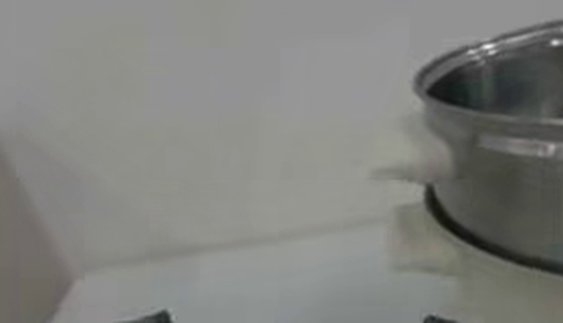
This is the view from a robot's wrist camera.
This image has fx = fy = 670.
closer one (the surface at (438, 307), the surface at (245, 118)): The surface at (438, 307).
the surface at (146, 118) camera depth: 28.8 in.
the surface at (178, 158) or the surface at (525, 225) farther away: The surface at (178, 158).
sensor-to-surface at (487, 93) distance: 18.9 in.
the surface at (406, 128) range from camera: 15.6 in.
